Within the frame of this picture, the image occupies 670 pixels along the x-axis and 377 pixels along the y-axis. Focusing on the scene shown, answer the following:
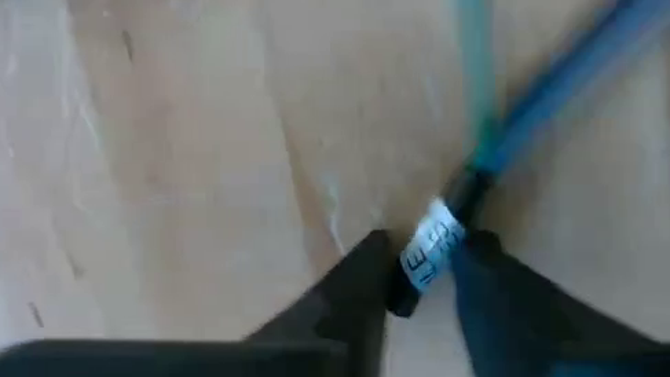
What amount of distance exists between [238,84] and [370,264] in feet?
0.14

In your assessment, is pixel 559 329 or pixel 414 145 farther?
pixel 414 145

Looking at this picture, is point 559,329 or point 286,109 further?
point 286,109

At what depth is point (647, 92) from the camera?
8.1cm

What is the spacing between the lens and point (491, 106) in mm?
85

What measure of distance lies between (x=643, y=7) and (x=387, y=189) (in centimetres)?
6.0

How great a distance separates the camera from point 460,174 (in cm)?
8.9

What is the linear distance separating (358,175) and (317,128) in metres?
0.01

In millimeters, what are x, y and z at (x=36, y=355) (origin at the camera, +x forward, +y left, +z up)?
(37, 23, -13)

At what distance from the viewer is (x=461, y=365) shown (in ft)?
0.33

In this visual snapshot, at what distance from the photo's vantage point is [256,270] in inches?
3.92

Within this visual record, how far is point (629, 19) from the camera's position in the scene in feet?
0.26

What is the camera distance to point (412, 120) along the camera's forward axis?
0.288 feet

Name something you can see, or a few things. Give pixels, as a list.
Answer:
- cables [489,152]

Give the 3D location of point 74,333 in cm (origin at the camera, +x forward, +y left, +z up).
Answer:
(10.8, 5.9, -3.3)

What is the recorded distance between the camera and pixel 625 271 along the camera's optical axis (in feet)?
0.30

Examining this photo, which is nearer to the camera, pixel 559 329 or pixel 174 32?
pixel 559 329
